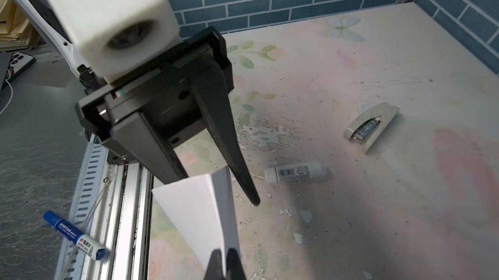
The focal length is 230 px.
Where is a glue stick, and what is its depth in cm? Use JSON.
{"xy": [296, 172], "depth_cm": 37.6}
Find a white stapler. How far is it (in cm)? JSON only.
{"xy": [371, 125], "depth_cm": 40.7}
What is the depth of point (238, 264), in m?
0.08
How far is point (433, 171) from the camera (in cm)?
37.8
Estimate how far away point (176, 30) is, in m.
0.10
